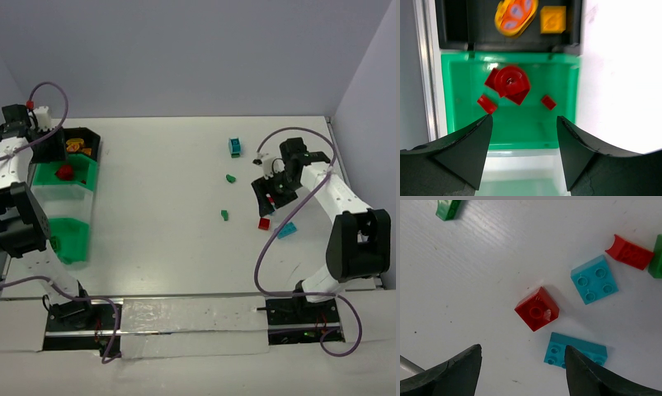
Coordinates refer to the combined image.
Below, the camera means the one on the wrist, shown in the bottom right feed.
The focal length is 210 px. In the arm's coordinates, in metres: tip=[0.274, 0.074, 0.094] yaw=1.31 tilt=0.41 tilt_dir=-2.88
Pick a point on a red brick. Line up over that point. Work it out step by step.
Red brick: at (536, 308)
Going straight down, the gripper lands at: (537, 311)
Offset right in the picture ≈ -0.002 m
Offset up in the picture ≈ 0.000 m
Picture right, in the arm's axes = (cos(yaw), sin(yaw)) = (cos(1.31), sin(1.31)) = (0.258, 0.966)
Picture up, in the arm's axes = (-sin(yaw), cos(yaw)) = (-0.966, 0.258)
Move = offset right × picture right + offset up × picture up = -0.002 × (0.258, 0.966) + 0.000 × (-0.966, 0.258) = (-0.001, -0.002) m
Goal = tip + move = (0.274, 0.074) + (-0.001, -0.002) = (0.273, 0.072) m
Distance to move = √((-0.001)² + (-0.002)²) = 0.002 m
Lined up before the move (within 0.02 m)? 0.002 < 0.02, so yes
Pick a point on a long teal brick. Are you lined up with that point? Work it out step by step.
Long teal brick: at (578, 343)
Going straight down, the gripper lands at: (537, 311)
Offset right in the picture ≈ 0.042 m
Offset up in the picture ≈ -0.043 m
Picture right, in the arm's axes = (cos(yaw), sin(yaw)) = (cos(1.31), sin(1.31)) = (0.258, 0.966)
Picture up, in the arm's axes = (-sin(yaw), cos(yaw)) = (-0.966, 0.258)
Move = offset right × picture right + offset up × picture up = 0.042 × (0.258, 0.966) + (-0.043) × (-0.966, 0.258) = (0.052, 0.029) m
Goal = tip + move = (0.274, 0.074) + (0.052, 0.029) = (0.326, 0.103) m
Distance to move = √(0.052² + 0.029²) = 0.060 m
Lined up (within 0.02 m)? 0.060 ≥ 0.02, so no
